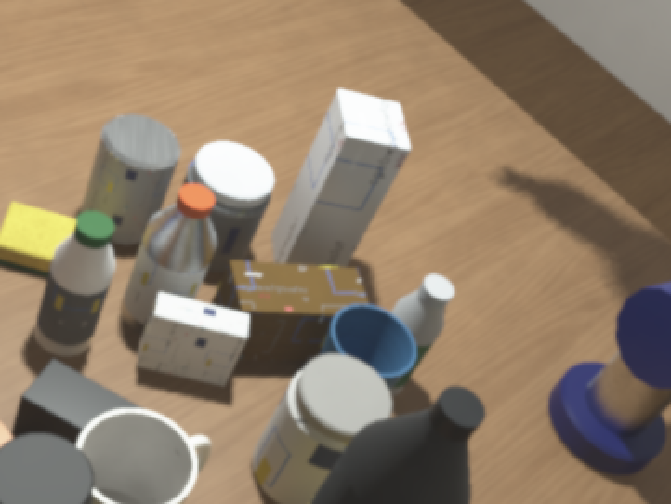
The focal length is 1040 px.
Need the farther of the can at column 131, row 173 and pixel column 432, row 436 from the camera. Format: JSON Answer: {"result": "can at column 131, row 173"}
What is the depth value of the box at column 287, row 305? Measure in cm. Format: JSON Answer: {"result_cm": 95.4}
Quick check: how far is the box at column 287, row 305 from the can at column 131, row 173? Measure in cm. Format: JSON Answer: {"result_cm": 18.7}
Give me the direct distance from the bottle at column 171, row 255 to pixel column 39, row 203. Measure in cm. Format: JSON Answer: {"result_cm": 20.9}
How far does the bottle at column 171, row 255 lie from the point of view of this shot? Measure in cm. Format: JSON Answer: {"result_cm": 89.4}
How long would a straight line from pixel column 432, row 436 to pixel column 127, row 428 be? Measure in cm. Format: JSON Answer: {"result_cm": 27.0}
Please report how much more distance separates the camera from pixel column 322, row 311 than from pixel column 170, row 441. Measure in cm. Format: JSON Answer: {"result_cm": 18.6}
